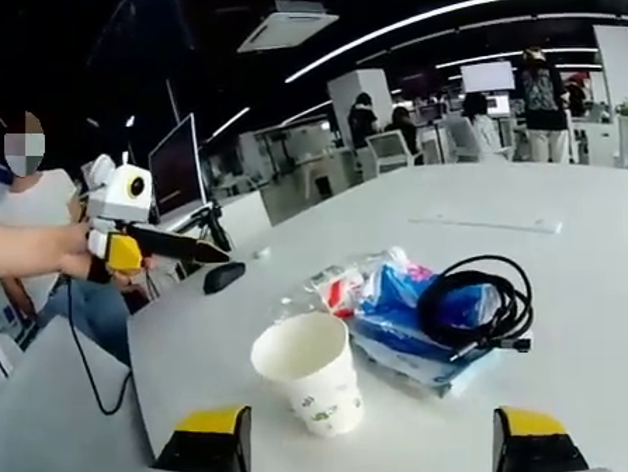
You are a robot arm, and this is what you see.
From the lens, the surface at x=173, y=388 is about 31.1 cm away.
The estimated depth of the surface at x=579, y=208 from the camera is 38.3 cm.
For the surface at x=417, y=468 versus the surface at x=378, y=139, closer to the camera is the surface at x=417, y=468.
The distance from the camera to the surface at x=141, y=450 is 23.0 cm.
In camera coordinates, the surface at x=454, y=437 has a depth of 14.9 cm.
